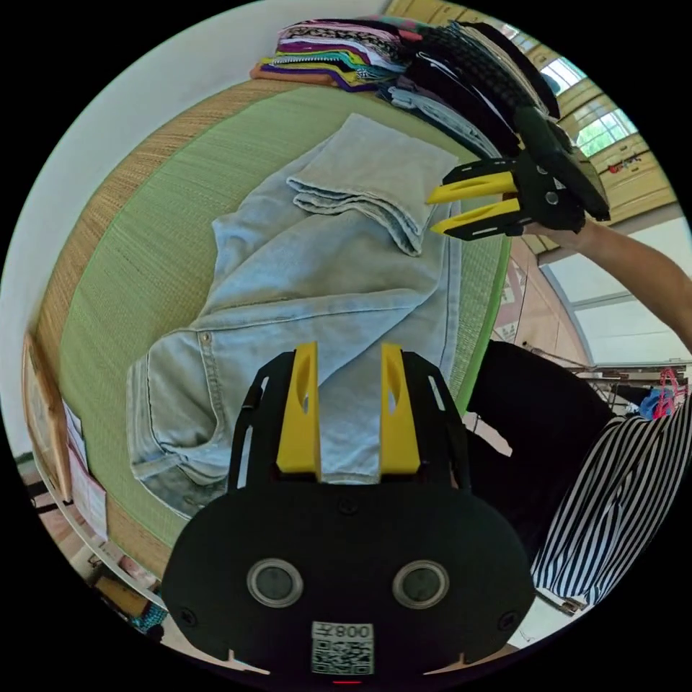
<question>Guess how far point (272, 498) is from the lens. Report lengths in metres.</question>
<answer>0.047</answer>
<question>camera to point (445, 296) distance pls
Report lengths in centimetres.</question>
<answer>22.1</answer>
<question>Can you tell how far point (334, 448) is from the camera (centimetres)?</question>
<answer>18.9</answer>
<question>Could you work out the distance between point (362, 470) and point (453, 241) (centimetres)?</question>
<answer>29.8</answer>
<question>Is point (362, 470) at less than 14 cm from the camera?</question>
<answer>no</answer>
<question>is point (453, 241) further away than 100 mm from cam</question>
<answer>yes</answer>
